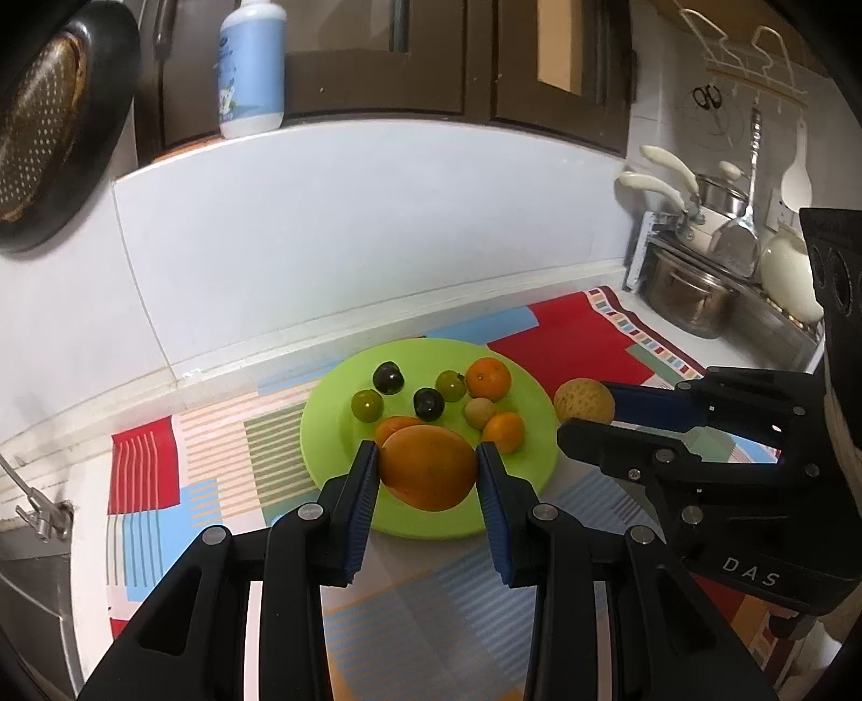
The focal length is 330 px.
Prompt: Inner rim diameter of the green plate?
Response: 19.3 centimeters.

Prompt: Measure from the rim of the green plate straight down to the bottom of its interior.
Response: 1.4 centimeters.

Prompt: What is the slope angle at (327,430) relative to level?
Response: 14°.

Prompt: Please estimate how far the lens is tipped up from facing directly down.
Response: 53°.

